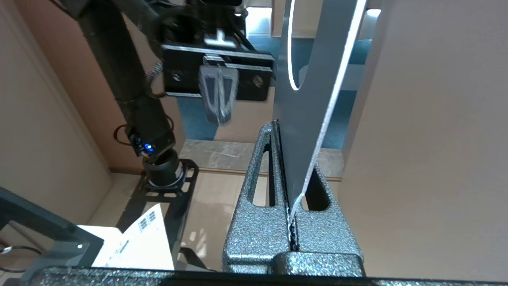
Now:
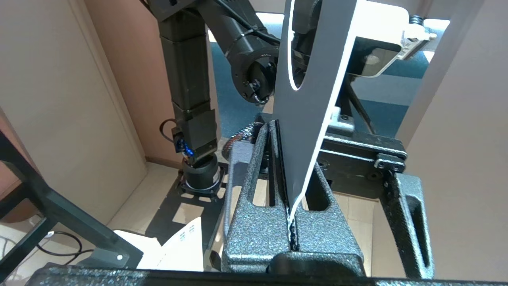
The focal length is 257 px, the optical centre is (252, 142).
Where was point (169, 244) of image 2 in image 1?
[130, 231]
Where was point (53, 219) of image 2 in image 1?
[6, 218]
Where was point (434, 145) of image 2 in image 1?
[377, 120]
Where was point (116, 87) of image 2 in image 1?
[68, 98]
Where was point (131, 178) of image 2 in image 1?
[96, 190]
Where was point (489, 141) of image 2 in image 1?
[412, 107]
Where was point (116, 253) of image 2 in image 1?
[76, 243]
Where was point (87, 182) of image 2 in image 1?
[46, 200]
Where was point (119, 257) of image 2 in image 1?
[79, 246]
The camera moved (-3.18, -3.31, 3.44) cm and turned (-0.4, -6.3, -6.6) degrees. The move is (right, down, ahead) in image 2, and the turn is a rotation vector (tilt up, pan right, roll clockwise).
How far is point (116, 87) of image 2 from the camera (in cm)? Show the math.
Same point in image 1: (68, 98)
Lens distortion: small
Corrected for the turn = (68, 98) rotated by (0.4, 6.3, 6.6) degrees = (113, 81)
Parallax in y = 81 − 87 = -6 px, too small to triangulate
Estimated depth ≈ 107.2 cm
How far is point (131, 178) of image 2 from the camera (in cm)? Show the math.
Same point in image 1: (96, 190)
Lens distortion: small
Corrected for the turn = (96, 190) rotated by (0.4, 6.3, 6.6) degrees = (128, 170)
Parallax in y = 170 − 178 = -8 px, too small to triangulate
Estimated depth ≈ 121.4 cm
